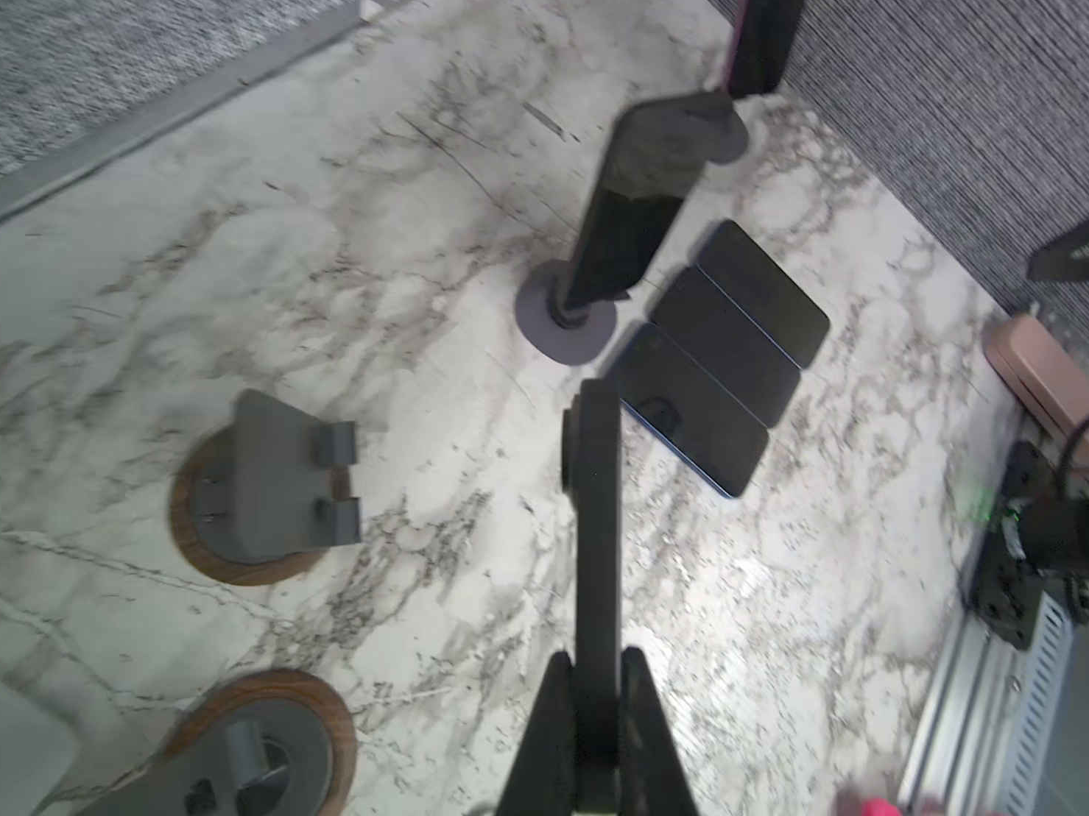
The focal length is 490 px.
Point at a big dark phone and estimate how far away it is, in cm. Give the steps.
Position in the image: (736, 265)
Edges: (711, 238), (819, 348)
Apparent size = sqrt((819 - 711)^2 + (348 - 238)^2) = 154 px
Physical size ≈ 14.2 cm
Depth = focal length * physical size / apparent size = 490 * 14.2 / 154 = 45.2 cm
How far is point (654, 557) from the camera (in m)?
0.370
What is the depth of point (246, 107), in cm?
35.9
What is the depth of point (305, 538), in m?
0.243
